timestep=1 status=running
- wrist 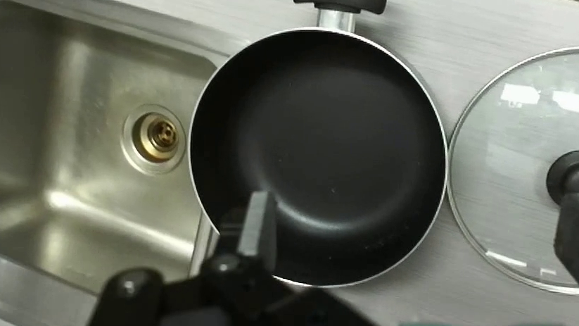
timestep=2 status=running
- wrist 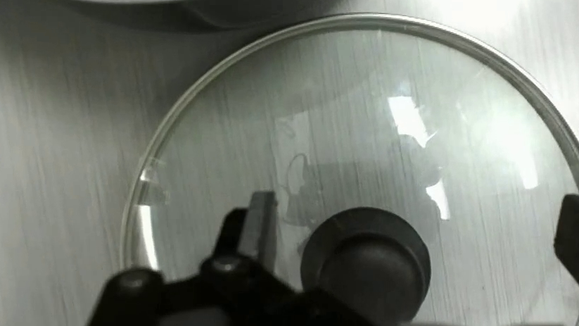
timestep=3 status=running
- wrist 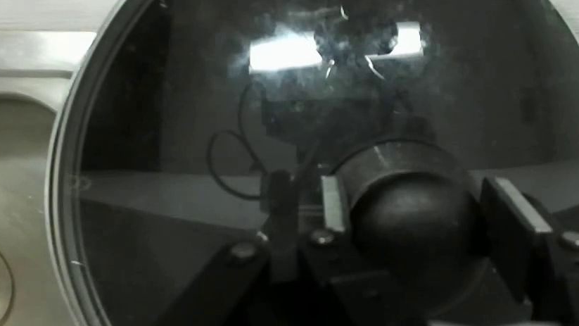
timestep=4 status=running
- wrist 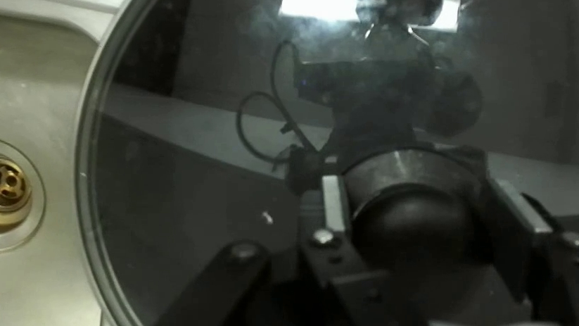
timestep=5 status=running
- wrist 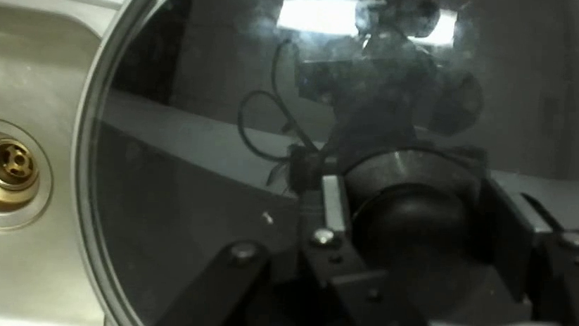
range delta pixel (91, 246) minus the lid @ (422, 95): 3.1 cm
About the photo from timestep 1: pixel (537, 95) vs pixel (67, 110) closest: Pixel (537, 95)
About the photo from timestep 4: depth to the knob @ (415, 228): 15.9 cm
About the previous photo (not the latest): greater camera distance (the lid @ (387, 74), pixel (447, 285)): The lid @ (387, 74)
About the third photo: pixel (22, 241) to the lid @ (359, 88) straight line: 41.4 cm
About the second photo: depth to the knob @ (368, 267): 21.1 cm
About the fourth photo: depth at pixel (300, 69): 20.0 cm
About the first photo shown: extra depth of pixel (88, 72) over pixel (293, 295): 75.6 cm
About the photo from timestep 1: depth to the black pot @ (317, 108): 57.5 cm
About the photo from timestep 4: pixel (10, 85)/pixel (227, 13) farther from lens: Pixel (10, 85)
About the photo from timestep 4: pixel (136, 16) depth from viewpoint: 20.3 cm
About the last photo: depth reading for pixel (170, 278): 20.6 cm
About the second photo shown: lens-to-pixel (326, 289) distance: 21.3 cm
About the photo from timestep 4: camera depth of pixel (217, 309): 10.0 cm
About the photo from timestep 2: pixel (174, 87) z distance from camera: 28.0 cm
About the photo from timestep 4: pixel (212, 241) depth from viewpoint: 22.0 cm
